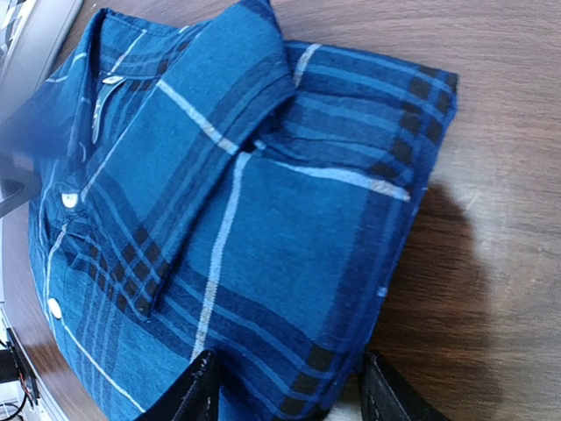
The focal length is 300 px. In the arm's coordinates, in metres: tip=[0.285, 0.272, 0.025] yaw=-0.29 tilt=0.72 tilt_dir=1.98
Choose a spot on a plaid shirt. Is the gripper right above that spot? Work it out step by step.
Plaid shirt: pixel (230, 210)
Spot straight below the gripper: (289, 368)
Gap right in the image ~ -0.006 m
Gap up in the image ~ 0.052 m
Image right, in the arm's axes = (cos(yaw), sin(yaw)) = (cos(-0.29), sin(-0.29)) = (0.958, -0.286)
Image up, in the arm's axes = (-sin(yaw), cos(yaw)) = (0.286, 0.958)
Move = gap right * image right + gap up * image up = -0.006 * (0.958, -0.286) + 0.052 * (0.286, 0.958) = (0.009, 0.052) m
Target = tip + move = (0.285, 0.272) + (0.009, 0.052) = (0.294, 0.324) m
Length of the move = sqrt(0.009**2 + 0.052**2) = 0.053 m
Lined up (within 0.02 m)? 0.053 >= 0.02, so no
